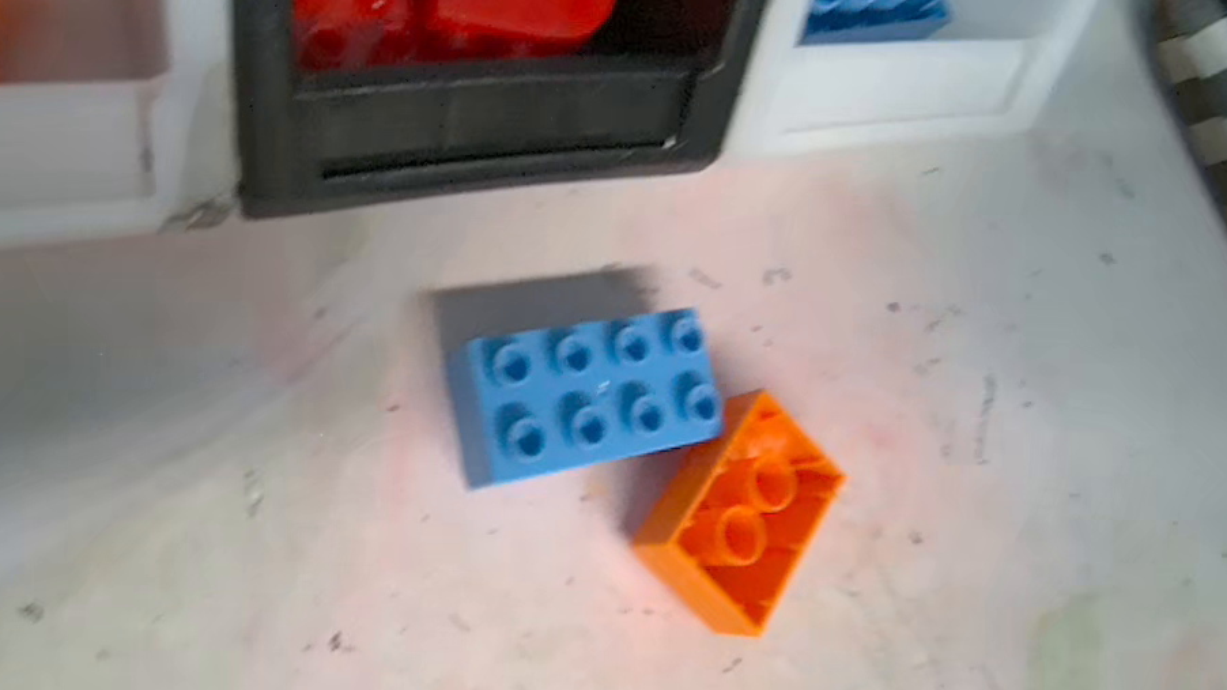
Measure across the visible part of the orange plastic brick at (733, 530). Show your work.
Actual size ≈ 5.1 cm
Edges: (687, 603), (798, 427)
Apparent size = √((798 - 687)² + (603 - 427)²) = 208 px
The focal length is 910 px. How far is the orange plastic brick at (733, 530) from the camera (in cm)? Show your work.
Depth = focal length × actual size / apparent size = 910 × 5.1 / 208 = 22.3 cm
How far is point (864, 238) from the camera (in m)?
0.289
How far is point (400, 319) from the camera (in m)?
0.224
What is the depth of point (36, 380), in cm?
19.0
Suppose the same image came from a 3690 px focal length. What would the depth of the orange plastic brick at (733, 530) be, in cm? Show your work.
Depth = focal length × actual size / apparent size = 3690 × 5.1 / 208 = 90.5 cm
